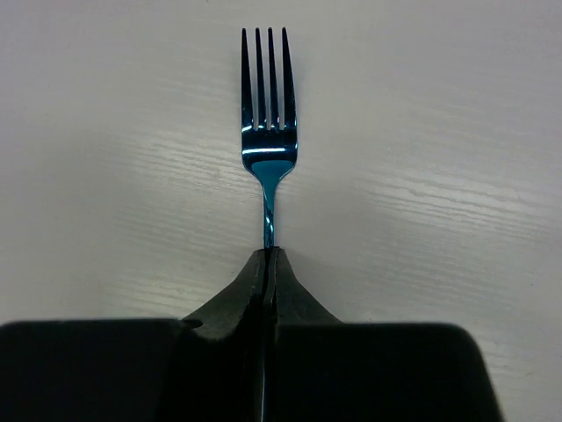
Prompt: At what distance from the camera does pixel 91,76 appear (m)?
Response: 0.151 meters

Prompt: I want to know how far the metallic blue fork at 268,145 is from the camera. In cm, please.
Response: 14.1 centimeters

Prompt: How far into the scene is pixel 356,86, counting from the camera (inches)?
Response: 5.7 inches

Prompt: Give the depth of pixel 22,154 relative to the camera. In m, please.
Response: 0.154 meters

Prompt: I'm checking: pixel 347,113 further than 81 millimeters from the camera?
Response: yes

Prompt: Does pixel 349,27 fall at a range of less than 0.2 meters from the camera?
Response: yes

